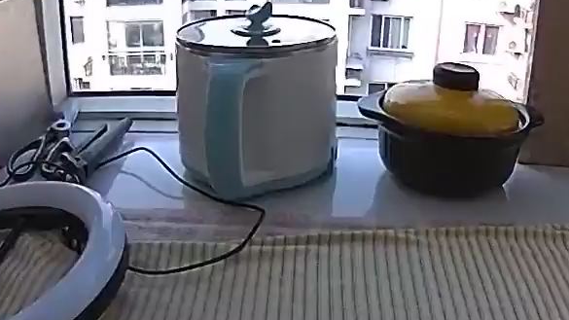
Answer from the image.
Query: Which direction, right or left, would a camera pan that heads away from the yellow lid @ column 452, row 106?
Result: left
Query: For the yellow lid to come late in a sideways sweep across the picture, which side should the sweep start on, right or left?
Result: left
